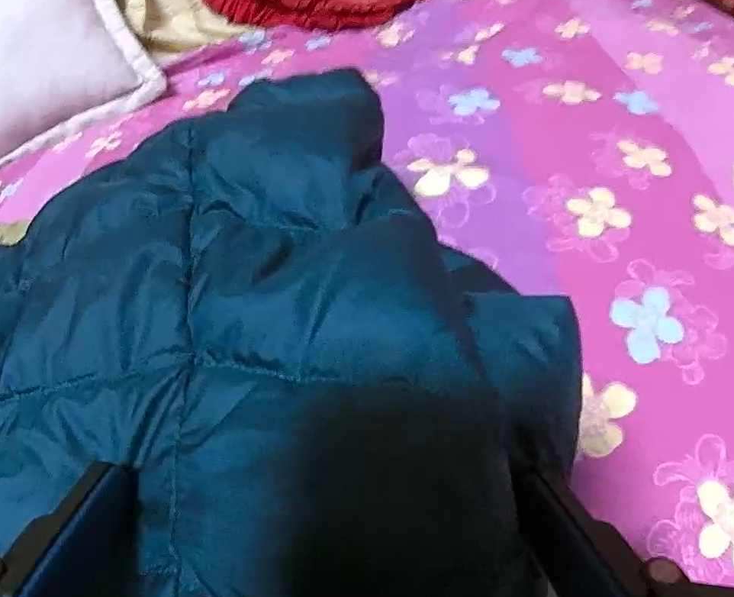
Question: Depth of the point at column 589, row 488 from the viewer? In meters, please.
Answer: 0.142

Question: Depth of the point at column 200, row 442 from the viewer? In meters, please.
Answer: 0.098

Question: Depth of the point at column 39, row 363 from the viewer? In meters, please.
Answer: 0.114

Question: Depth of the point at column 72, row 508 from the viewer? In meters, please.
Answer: 0.073

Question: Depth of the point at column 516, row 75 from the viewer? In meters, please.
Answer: 0.339

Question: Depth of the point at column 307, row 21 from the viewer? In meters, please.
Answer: 0.570

